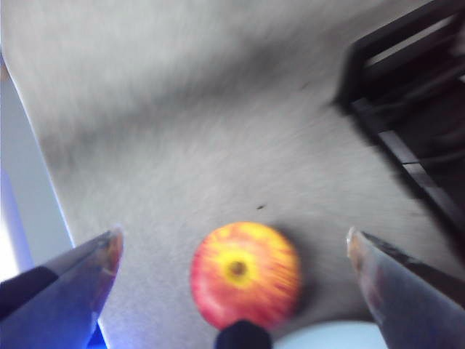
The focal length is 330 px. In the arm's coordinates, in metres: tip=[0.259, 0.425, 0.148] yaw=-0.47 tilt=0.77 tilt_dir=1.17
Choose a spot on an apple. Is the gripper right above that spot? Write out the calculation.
Apple: pixel (246, 273)
Going straight down, the gripper lands at: (245, 266)
Gap right in the picture: about 0.000 m
Gap up in the picture: about -0.005 m
Picture right, in the arm's axes = (cos(yaw), sin(yaw)) = (cos(-0.47), sin(-0.47)) = (0.892, -0.453)
Picture up, in the arm's axes = (-sin(yaw), cos(yaw)) = (0.453, 0.892)
Move = gap right * picture right + gap up * picture up = 0.000 * (0.892, -0.453) + (-0.005) * (0.453, 0.892) = (-0.002, -0.004) m
Goal = tip + move = (0.259, 0.425) + (-0.002, -0.004) = (0.257, 0.421) m
Distance to move = sqrt((-0.002)^2 + (-0.004)^2) = 0.004 m
Lined up (within 0.02 m)? 0.004 < 0.02, so yes
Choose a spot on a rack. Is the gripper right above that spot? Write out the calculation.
Rack: pixel (415, 109)
Going straight down, the gripper lands at: (245, 266)
Gap right in the picture: about 0.133 m
Gap up in the picture: about 0.119 m
Picture right, in the arm's axes = (cos(yaw), sin(yaw)) = (cos(-0.47), sin(-0.47)) = (0.892, -0.453)
Picture up, in the arm's axes = (-sin(yaw), cos(yaw)) = (0.453, 0.892)
Move = gap right * picture right + gap up * picture up = 0.133 * (0.892, -0.453) + 0.119 * (0.453, 0.892) = (0.173, 0.046) m
Goal = tip + move = (0.259, 0.425) + (0.173, 0.046) = (0.432, 0.471) m
Distance to move = sqrt(0.173^2 + 0.046^2) = 0.179 m
Lined up (within 0.02 m)? 0.179 >= 0.02, so no
